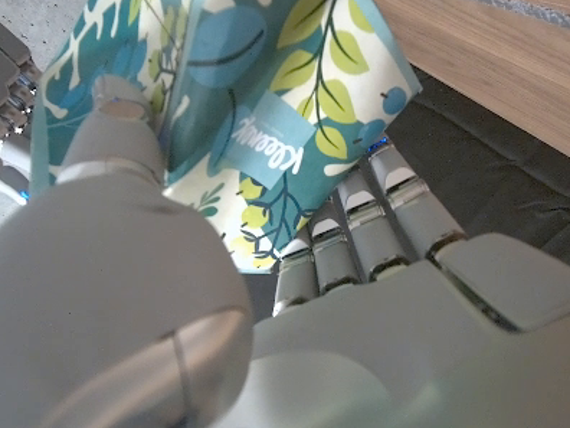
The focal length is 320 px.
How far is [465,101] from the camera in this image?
1.848ft

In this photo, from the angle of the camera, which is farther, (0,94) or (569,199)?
(569,199)

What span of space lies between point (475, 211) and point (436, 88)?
0.853 ft

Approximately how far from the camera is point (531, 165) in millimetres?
455

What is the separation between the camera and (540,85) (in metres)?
0.349

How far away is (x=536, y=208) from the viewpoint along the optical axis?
0.436 m

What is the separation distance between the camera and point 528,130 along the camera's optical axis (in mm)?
458

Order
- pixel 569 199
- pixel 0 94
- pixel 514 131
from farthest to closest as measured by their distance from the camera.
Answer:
pixel 514 131
pixel 569 199
pixel 0 94

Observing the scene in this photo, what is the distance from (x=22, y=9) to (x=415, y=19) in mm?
753

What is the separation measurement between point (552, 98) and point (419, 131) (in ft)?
0.890

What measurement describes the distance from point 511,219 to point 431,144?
0.200m

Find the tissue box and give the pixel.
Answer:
[241, 72]

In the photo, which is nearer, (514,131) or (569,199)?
(569,199)

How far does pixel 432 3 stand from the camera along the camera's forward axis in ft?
1.361

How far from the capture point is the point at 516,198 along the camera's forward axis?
45.9cm

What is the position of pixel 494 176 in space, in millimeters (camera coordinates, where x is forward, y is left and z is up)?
(491, -351, 58)

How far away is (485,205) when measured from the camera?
1.600 ft

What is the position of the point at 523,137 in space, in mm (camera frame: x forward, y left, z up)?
(475, -392, 116)
